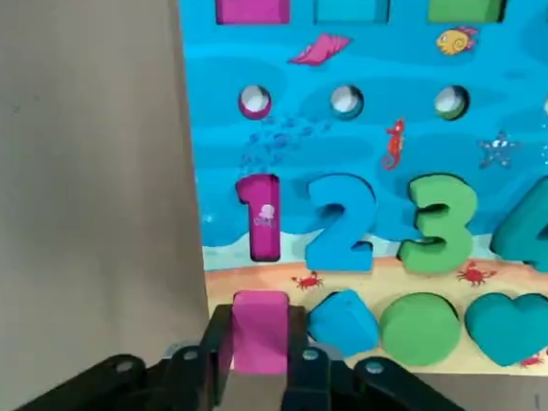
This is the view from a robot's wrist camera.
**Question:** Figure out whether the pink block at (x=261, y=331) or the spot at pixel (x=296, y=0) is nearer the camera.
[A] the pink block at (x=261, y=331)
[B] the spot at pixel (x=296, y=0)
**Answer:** B

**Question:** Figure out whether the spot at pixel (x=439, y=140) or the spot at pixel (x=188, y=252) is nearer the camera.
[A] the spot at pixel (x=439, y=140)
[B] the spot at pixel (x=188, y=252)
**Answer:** A

